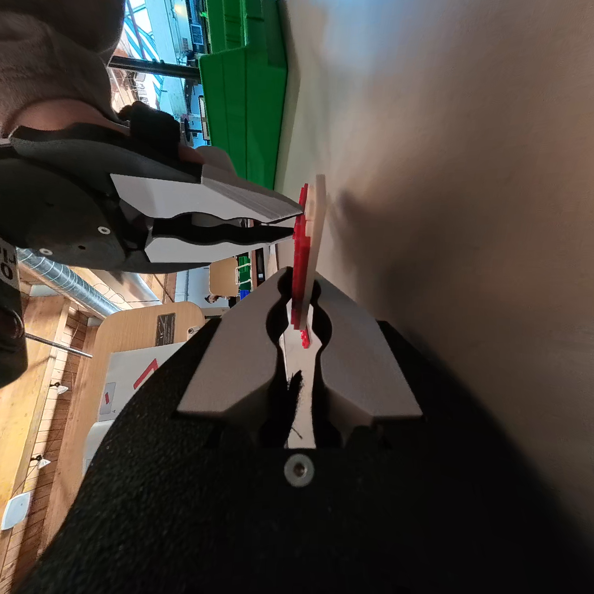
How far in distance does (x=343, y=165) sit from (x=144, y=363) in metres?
0.517

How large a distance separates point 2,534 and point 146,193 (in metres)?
4.022

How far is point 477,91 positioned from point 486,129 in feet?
0.039

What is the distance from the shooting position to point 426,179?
0.086 m

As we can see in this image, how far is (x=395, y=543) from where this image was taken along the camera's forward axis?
4.1cm

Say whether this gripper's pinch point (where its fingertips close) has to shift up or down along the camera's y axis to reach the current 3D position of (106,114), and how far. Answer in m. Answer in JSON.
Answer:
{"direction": "up", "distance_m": 0.091}

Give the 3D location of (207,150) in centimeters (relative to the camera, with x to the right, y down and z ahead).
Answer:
(-5.8, -9.5, 16.1)

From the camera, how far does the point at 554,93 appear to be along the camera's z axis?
5.1 cm

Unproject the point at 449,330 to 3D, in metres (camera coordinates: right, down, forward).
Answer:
(0.048, 0.011, 0.079)

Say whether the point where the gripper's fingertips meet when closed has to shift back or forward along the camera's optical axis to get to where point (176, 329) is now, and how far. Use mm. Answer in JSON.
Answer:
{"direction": "forward", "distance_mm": 364}

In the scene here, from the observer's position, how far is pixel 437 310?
0.273 ft

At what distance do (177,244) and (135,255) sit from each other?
0.030 metres

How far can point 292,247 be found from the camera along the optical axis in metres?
0.315

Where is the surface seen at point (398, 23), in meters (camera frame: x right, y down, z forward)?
(0.040, -0.107, 0.098)

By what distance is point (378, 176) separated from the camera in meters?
0.116

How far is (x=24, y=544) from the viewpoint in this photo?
9.466ft

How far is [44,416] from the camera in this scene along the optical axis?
324.6cm

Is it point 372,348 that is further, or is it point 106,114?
point 106,114

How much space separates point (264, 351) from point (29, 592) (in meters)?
0.060

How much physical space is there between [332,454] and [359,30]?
0.190 metres

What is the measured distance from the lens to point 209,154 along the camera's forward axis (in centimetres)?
16.0

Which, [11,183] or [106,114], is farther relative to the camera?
[106,114]

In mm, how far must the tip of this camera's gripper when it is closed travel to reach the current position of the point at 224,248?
55

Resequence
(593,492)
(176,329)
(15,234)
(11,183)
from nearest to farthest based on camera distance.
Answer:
1. (593,492)
2. (11,183)
3. (15,234)
4. (176,329)

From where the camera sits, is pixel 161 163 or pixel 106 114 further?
pixel 106 114

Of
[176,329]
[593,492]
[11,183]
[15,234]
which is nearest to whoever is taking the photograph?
[593,492]

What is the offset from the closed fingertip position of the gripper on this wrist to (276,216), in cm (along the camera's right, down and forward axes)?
(-1.3, -3.5, 0.2)
